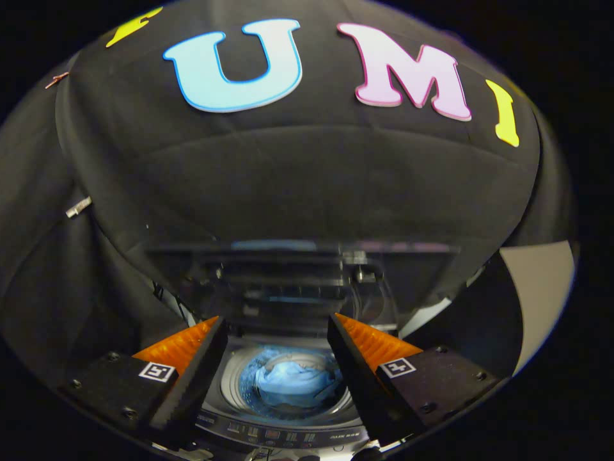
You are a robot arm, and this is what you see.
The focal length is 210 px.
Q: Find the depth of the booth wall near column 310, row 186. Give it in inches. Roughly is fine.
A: Roughly 20 inches.
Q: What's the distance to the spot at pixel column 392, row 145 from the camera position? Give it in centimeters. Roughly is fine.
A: Close to 44 centimeters.
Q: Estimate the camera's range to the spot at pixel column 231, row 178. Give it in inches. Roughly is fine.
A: It's 19 inches away.
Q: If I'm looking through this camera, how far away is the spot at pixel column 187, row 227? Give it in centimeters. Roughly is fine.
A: The depth is 58 centimeters.
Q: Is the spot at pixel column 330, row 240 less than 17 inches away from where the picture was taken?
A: no
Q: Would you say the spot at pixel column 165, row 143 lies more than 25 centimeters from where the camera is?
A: yes
